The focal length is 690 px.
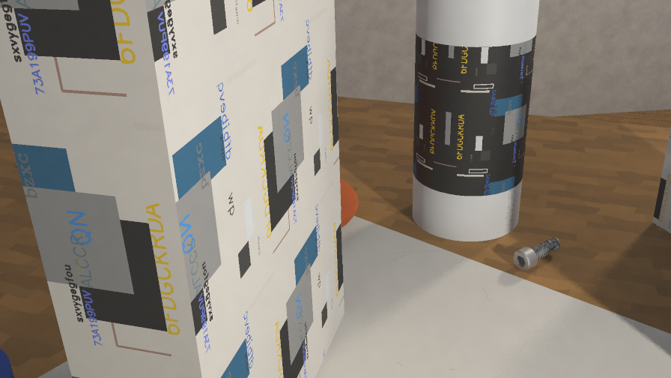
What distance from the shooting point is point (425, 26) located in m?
0.496

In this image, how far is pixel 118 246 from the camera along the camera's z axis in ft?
0.787

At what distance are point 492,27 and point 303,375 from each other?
0.857 feet

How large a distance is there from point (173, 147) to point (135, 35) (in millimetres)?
37

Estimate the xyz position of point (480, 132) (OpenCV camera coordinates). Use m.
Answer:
(0.105, -0.041, 0.505)

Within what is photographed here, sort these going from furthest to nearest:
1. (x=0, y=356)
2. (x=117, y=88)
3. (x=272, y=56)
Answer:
1. (x=0, y=356)
2. (x=272, y=56)
3. (x=117, y=88)

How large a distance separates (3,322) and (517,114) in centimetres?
39.0

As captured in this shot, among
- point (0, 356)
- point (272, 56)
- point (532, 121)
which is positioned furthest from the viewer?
point (532, 121)

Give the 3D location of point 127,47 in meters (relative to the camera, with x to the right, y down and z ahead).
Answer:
(-0.061, -0.042, 0.204)

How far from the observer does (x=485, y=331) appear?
0.445 meters

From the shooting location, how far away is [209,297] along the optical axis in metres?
0.257

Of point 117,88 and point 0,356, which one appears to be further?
point 0,356

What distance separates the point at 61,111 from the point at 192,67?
4.4 cm

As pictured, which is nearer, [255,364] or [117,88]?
[117,88]

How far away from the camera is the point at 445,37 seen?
484 millimetres

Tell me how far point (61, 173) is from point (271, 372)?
0.490 ft

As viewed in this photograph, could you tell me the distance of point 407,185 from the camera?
25.17 inches

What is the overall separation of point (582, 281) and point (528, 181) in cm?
16.4

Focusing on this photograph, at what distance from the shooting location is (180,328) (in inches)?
9.81

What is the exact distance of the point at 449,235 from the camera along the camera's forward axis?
54.8cm

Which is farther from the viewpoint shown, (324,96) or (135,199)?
(324,96)

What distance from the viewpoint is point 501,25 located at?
472mm

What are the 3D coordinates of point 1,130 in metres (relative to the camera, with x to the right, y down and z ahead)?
(-0.387, -0.068, 0.804)
